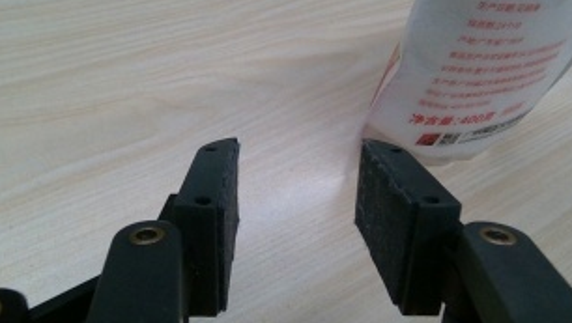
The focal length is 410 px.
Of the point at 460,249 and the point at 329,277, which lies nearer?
the point at 460,249

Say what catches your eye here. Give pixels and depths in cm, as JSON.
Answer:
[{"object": "pouch", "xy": [496, 45], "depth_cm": 13.7}]

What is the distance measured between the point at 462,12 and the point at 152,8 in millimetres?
183

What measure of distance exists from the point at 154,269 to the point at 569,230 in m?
0.192

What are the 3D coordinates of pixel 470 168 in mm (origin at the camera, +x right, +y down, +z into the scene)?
(89, 4, 199)

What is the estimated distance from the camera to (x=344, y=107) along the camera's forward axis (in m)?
0.213

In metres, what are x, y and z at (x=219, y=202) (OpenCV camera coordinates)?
(-0.013, 0.008, 0.081)

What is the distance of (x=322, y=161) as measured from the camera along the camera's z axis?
7.45 inches

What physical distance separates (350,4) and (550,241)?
0.606 feet

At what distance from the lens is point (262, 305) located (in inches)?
5.67

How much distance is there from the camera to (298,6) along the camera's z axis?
26.5 centimetres

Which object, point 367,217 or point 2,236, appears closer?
point 367,217

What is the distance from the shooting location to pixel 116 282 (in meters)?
0.061

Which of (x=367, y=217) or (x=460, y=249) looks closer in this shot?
(x=460, y=249)

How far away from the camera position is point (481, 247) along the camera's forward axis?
72 millimetres

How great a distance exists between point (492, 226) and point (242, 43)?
18.6 cm

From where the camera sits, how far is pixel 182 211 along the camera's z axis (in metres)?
0.078

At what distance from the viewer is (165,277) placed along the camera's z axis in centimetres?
6.3
